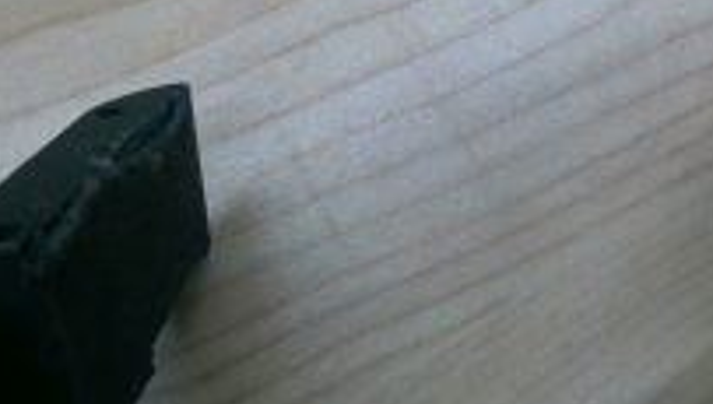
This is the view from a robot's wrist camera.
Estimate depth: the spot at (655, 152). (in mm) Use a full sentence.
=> The spot at (655, 152) has a depth from the camera of 103 millimeters.
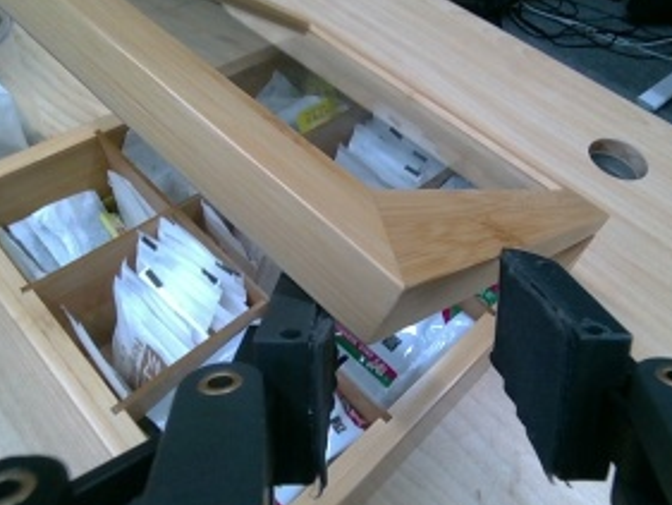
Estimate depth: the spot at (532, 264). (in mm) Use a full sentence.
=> The spot at (532, 264) has a depth from the camera of 90 millimeters.
